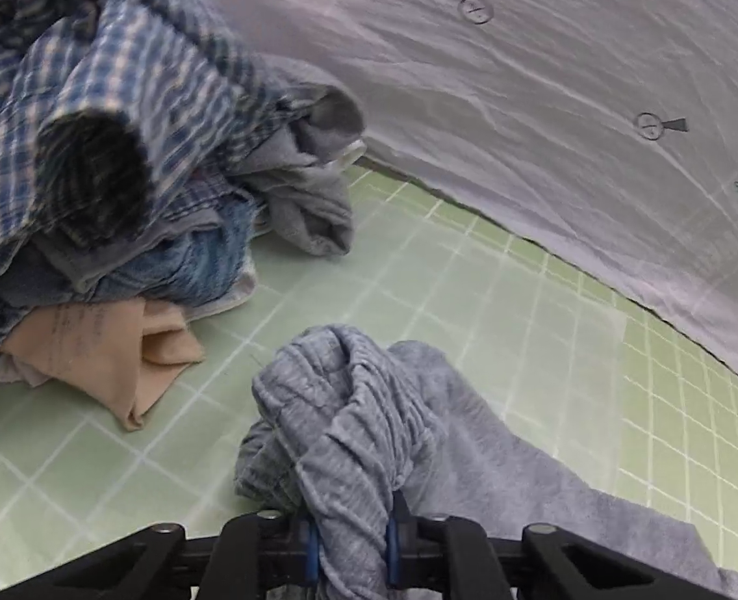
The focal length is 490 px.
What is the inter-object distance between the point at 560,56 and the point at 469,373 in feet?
1.019

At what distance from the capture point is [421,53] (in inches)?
16.50

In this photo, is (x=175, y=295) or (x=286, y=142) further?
(x=286, y=142)

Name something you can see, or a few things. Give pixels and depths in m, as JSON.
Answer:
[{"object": "white sheet", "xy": [550, 69], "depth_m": 0.395}, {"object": "green mat", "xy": [29, 492], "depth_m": 0.170}]

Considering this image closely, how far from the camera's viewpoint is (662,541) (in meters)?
0.202

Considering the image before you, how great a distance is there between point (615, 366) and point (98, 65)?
14.71 inches

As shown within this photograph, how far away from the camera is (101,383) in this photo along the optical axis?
0.206 metres

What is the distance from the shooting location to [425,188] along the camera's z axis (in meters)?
0.480

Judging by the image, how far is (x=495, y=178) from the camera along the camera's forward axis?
0.468 metres

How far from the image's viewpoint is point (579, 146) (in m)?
0.424

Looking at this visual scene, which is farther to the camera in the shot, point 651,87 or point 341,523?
point 651,87

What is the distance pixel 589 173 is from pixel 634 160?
4.9 centimetres

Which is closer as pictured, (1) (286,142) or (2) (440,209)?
(1) (286,142)

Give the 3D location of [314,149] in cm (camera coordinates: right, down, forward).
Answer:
(-3.6, -10.2, 31.5)

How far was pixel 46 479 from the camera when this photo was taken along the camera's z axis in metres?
0.178

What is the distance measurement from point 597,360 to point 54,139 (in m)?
0.363

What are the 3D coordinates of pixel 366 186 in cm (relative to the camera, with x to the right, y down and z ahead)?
(-0.2, -10.8, 45.3)

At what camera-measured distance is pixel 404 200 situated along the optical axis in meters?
0.451
